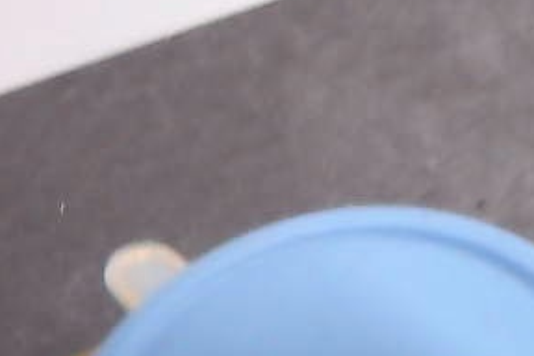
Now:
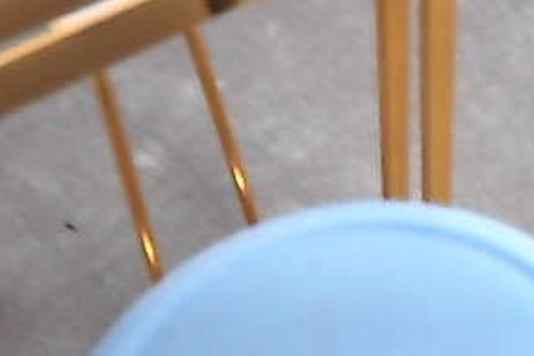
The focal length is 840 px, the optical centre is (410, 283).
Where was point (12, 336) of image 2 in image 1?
out of view
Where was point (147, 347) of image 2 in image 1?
moved
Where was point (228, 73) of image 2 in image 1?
hidden
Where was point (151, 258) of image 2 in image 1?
out of view
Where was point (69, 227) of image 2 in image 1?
out of view
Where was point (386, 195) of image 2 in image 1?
out of view
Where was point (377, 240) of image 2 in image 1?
moved
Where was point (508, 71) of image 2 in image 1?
hidden
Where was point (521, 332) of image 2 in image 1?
moved
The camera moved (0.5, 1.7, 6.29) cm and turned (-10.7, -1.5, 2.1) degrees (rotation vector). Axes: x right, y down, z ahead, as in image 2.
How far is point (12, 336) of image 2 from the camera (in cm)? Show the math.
In image 1: out of view, so can't triangulate
Estimated depth ≈ 27.4 cm
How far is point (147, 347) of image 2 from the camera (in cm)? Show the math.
In image 1: it moved, so can't triangulate
Estimated depth ≈ 8.7 cm
